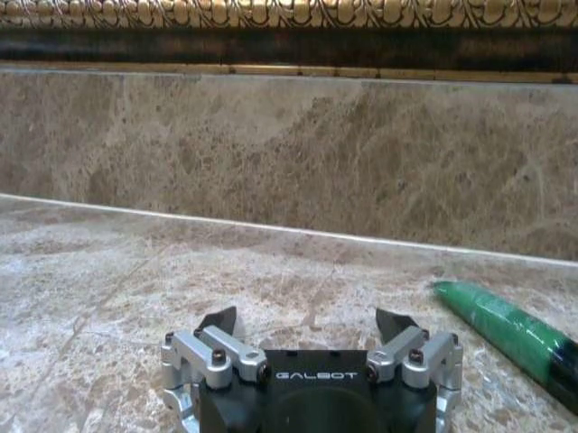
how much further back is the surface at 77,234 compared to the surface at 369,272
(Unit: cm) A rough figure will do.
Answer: 5
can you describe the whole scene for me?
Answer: a robot gripper with two open fingers reaches in from the bottom over a beige-brown marbled surface. a long green object with a dark end lies on the right. behind it is a matching stone backsplash with an ornate gold and dark trim along the top.
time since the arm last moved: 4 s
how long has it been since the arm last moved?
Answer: it's been 4 seconds since the arm last moved.
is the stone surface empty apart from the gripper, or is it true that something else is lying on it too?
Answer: yes, something else is on it
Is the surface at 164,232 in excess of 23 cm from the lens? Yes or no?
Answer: yes
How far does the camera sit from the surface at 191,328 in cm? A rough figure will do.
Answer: 21
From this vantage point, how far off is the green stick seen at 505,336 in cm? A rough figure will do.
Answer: 19
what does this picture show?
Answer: a black and silver robot gripper over a mottled brown stone surface, with a shiny green and black object lying to the right.
